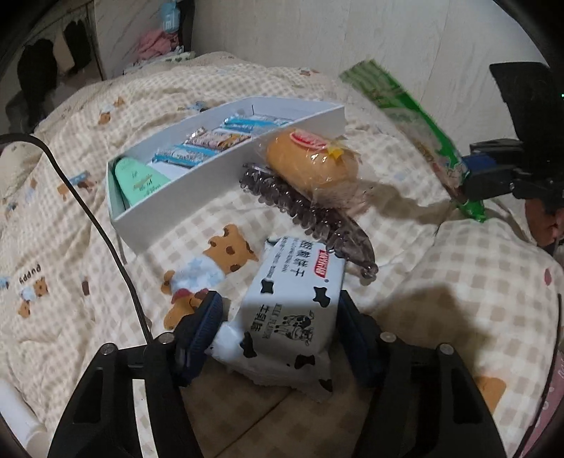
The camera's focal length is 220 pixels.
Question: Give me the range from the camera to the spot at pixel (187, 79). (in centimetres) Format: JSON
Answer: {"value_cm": 32.5}

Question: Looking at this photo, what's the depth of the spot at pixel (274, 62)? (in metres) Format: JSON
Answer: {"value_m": 0.711}

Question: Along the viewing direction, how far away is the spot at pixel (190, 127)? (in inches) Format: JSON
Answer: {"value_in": 11.3}

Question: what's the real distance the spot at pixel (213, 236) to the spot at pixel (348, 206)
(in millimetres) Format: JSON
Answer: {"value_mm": 96}

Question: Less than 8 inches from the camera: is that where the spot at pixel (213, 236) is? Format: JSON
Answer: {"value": true}

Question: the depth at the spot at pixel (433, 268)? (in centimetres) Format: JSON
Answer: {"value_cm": 9.3}

